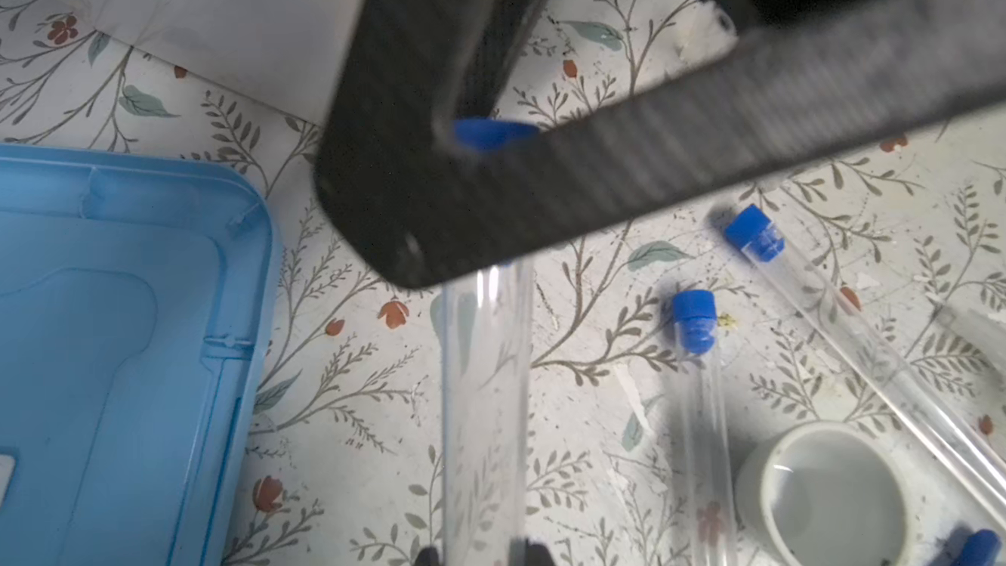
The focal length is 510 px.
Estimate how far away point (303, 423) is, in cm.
19.5
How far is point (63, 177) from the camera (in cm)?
21.9
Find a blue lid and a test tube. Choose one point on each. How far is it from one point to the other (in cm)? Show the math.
Blue lid: pixel (748, 231), depth ≈ 20.3 cm
Test tube: pixel (940, 426), depth ≈ 18.9 cm
Gap across the image ≈ 9.4 cm
Depth gap = 20.3 - 18.9 = 1.4 cm
Straight-line distance = √(gap across the image² + depth gap²) = √(9.4² + 1.4²) = 9.5 cm
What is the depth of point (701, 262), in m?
0.21
